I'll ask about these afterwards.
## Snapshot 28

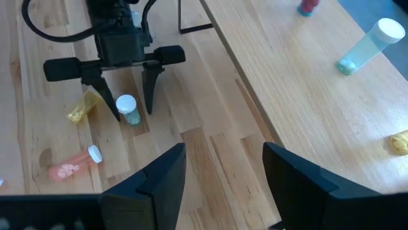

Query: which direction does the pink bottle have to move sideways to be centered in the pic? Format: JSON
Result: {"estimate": "right"}
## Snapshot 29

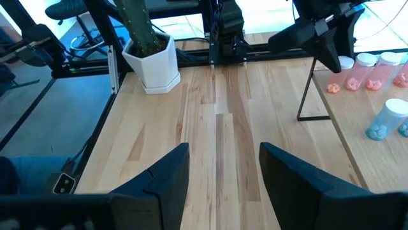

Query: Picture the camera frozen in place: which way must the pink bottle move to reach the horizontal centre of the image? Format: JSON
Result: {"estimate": "left"}
